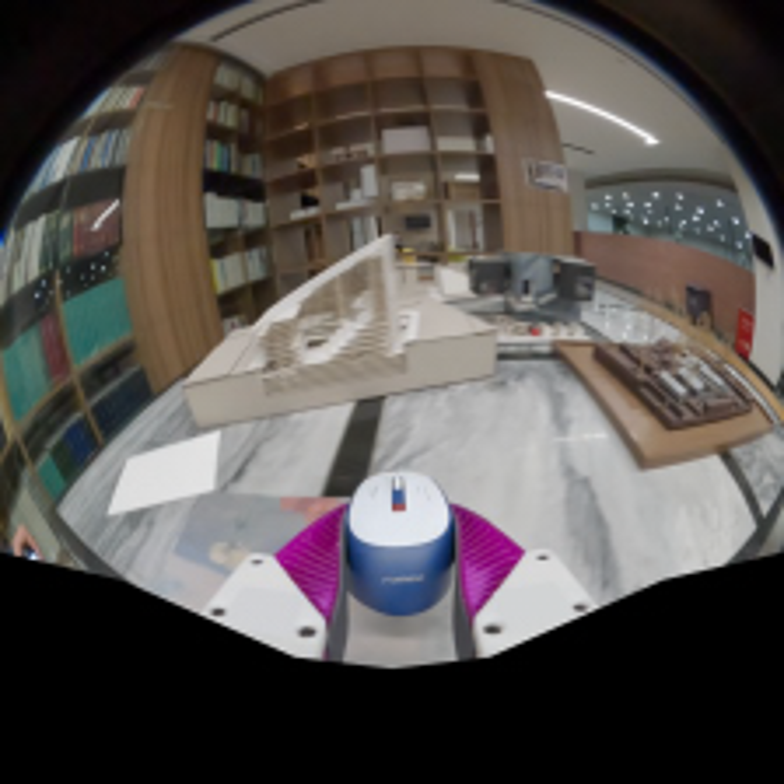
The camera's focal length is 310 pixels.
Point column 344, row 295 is 157 mm above the table.
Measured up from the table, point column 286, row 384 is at 50 mm.
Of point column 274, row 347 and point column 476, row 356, point column 274, row 347 is higher.
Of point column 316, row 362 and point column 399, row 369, point column 316, row 362 is higher.
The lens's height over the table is 239 mm.
